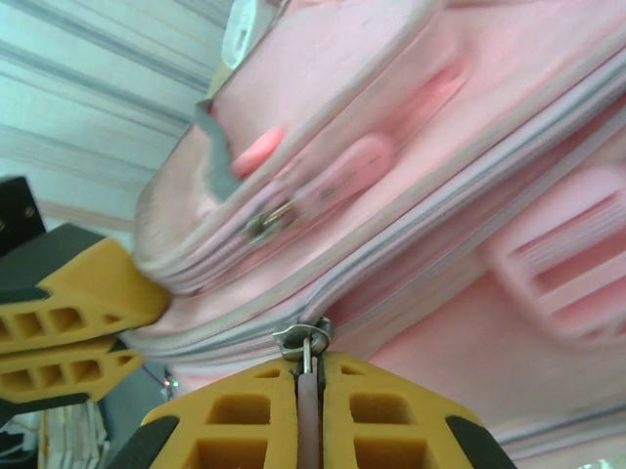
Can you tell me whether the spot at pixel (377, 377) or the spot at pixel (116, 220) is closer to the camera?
The spot at pixel (377, 377).
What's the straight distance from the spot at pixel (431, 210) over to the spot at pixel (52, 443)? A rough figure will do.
869 millimeters.
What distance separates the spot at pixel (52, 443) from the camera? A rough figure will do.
685 millimeters.
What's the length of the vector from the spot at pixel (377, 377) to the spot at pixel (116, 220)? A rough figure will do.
756 millimeters.
